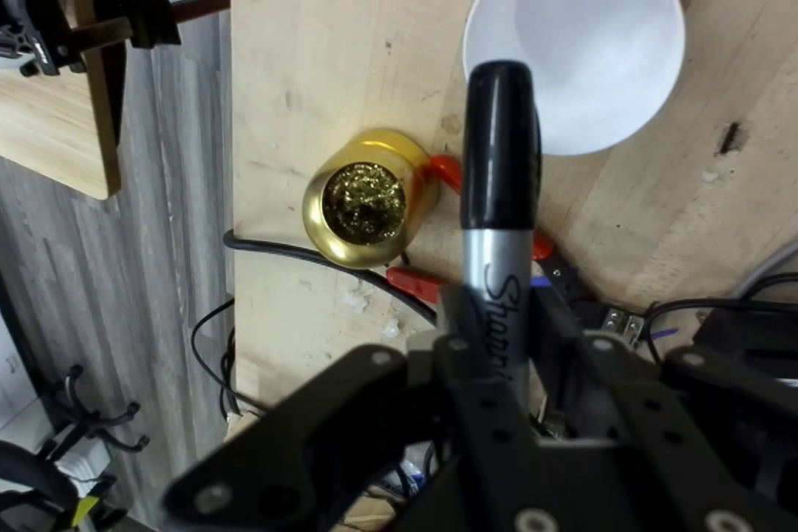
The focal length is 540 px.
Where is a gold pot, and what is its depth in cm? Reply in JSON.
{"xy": [371, 196], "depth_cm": 29.5}
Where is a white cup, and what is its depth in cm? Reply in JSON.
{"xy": [601, 46], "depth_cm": 24.7}
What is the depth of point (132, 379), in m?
3.070
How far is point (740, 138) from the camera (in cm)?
25.7
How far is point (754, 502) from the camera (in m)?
0.074
